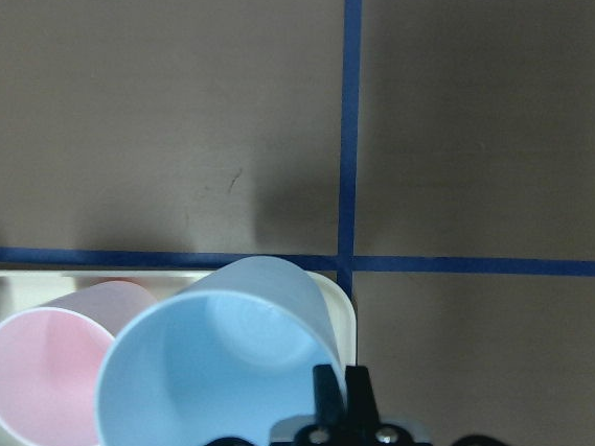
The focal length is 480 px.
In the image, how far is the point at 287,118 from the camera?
0.292m

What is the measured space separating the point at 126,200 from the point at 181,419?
0.159 m

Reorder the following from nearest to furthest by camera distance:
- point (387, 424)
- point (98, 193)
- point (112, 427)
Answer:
point (387, 424)
point (112, 427)
point (98, 193)

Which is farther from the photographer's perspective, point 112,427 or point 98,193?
point 98,193

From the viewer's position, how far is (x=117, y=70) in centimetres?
29.2

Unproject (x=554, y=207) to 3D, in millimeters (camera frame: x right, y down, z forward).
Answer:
(158, -10, 294)

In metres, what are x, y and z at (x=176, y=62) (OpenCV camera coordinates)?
(-0.072, -0.096, 0.289)

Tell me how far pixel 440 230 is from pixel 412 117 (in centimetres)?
7.2

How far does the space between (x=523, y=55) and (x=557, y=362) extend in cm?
19.5

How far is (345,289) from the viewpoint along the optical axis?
309mm

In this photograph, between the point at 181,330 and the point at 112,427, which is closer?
the point at 112,427

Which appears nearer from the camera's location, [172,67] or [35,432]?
[35,432]

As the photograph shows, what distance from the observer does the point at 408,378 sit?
12.47 inches

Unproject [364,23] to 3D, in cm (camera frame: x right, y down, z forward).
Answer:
(3.9, -11.6, 28.1)

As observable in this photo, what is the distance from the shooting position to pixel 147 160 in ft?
0.984

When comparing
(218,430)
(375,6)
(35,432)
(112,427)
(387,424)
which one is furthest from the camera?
(375,6)

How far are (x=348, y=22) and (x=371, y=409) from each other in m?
0.227

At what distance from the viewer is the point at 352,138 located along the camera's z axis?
0.960 ft

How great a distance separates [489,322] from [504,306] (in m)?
0.014

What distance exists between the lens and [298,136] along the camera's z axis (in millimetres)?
294

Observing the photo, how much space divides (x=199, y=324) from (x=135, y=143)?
0.136 m

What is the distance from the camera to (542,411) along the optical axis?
317 millimetres

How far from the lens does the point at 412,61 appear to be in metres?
0.283
